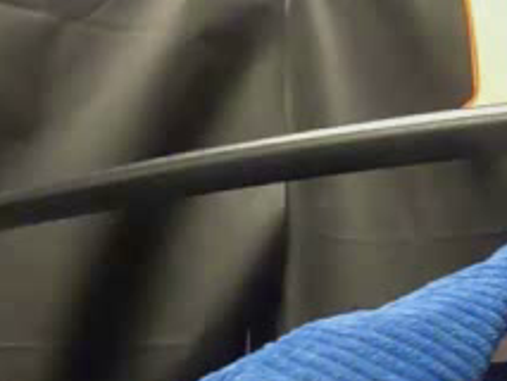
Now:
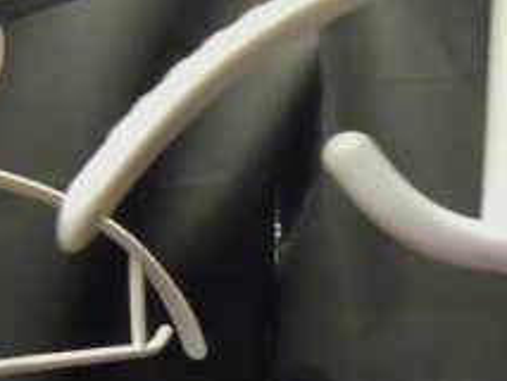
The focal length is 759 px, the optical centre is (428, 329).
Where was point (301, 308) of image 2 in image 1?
out of view
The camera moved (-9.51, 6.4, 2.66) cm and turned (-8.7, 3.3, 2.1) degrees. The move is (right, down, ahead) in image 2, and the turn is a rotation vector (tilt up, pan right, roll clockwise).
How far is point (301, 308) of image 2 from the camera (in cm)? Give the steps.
In image 1: out of view, so can't triangulate
Depth by eye ≈ 80.4 cm
